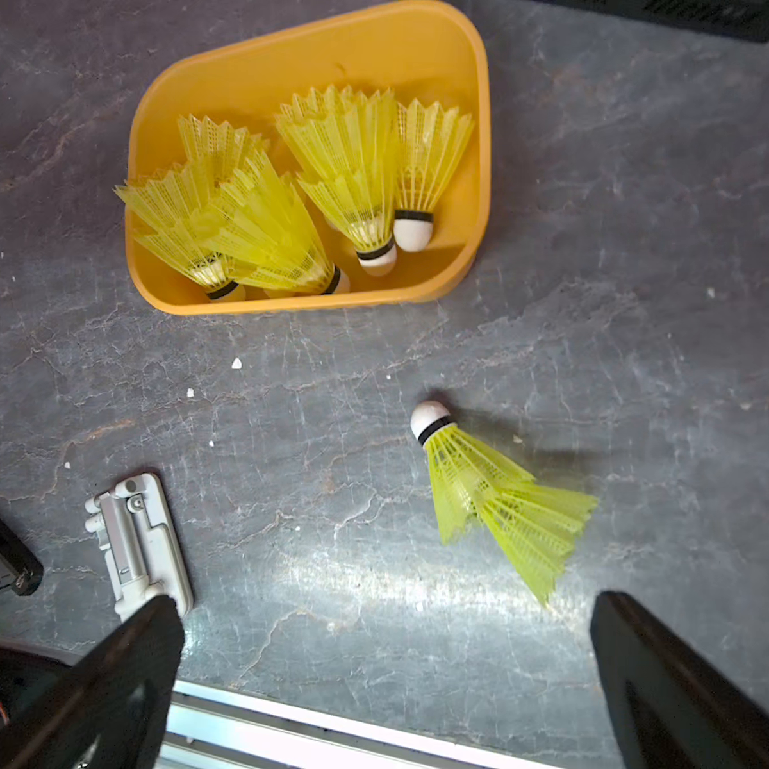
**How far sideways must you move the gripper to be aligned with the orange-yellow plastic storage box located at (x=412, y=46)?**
For the orange-yellow plastic storage box located at (x=412, y=46): 1.5 cm to the right.

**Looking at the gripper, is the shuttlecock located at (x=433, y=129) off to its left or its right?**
Hmm, right.

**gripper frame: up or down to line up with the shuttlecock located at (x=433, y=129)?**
To aim directly at the shuttlecock located at (x=433, y=129), the end effector must shift, in its own frame, up.

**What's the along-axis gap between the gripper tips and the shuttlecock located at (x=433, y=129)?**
About 22.5 cm, forward only.

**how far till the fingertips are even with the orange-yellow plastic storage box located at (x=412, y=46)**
Looks like 26.5 cm.

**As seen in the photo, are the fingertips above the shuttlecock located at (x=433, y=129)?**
No.

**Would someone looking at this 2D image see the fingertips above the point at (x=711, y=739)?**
Yes.

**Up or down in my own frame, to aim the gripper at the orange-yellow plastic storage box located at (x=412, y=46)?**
For pointing at the orange-yellow plastic storage box located at (x=412, y=46), the required vertical shift in the gripper's frame is up.

